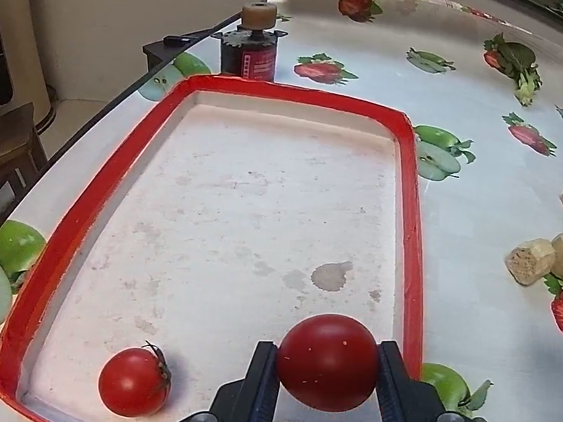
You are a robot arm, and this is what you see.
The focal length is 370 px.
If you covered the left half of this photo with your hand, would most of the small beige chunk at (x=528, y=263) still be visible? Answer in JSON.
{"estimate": "yes"}

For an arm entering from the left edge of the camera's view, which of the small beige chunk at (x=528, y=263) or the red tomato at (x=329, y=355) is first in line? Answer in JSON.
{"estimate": "the red tomato"}

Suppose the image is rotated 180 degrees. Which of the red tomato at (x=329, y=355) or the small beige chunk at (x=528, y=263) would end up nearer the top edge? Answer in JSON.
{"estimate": "the red tomato"}

